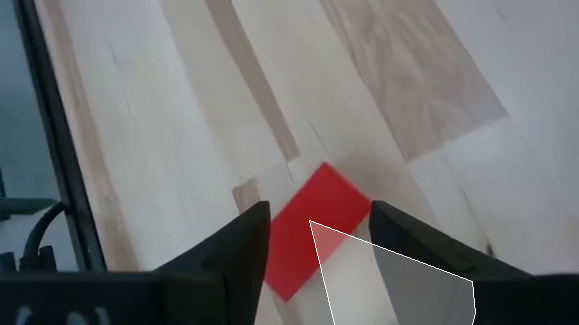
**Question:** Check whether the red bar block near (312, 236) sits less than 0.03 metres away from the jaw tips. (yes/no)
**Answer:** yes

